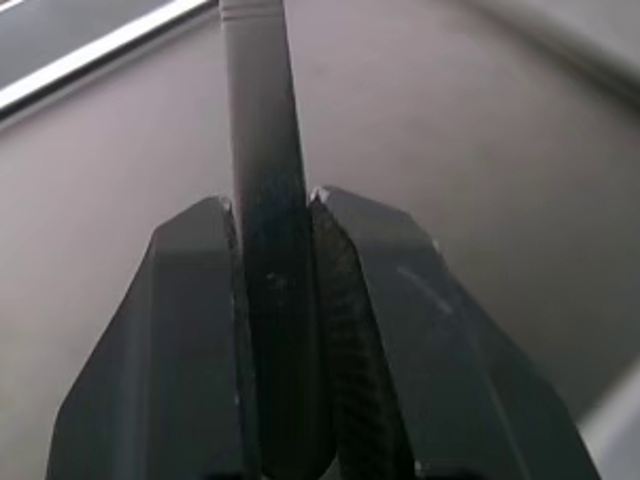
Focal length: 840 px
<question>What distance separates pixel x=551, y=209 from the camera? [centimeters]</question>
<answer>21.6 cm.</answer>
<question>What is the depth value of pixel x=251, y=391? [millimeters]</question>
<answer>66 mm.</answer>
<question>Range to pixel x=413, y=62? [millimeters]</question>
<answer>242 mm.</answer>
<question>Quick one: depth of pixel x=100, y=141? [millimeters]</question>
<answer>211 mm.</answer>
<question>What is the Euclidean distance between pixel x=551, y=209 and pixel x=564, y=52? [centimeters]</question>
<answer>5.8 cm.</answer>
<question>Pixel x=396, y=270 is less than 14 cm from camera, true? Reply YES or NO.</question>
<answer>YES.</answer>
